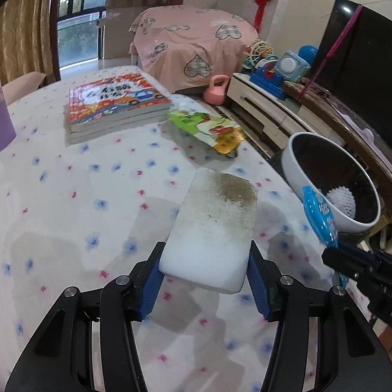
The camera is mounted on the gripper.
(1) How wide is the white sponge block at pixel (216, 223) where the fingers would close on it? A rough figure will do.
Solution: 5 centimetres
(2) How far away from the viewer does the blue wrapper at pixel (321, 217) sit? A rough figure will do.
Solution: 14 centimetres
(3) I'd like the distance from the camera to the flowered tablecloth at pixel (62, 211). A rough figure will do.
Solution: 15 centimetres
